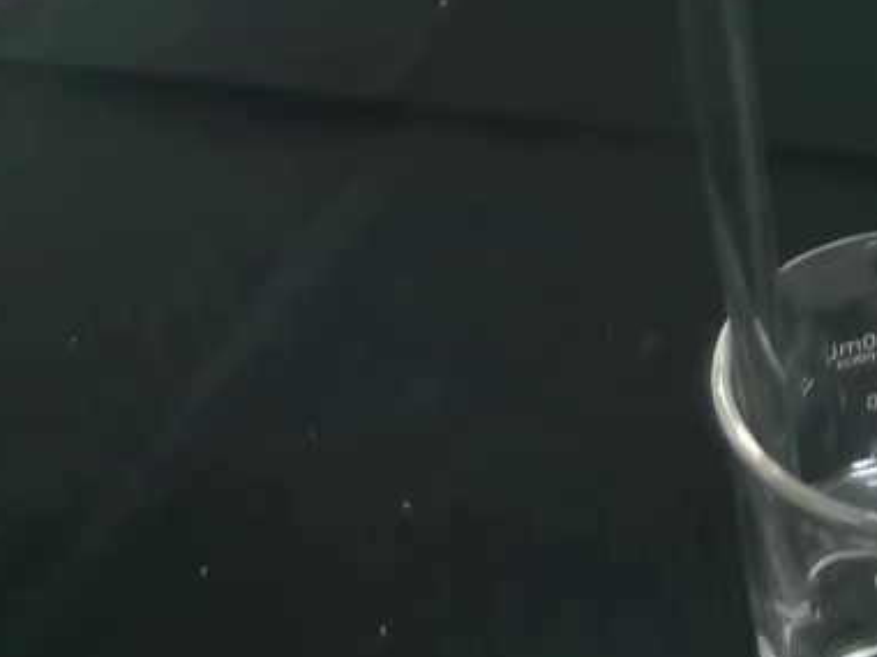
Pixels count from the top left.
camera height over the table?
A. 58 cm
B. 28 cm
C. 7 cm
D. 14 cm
B
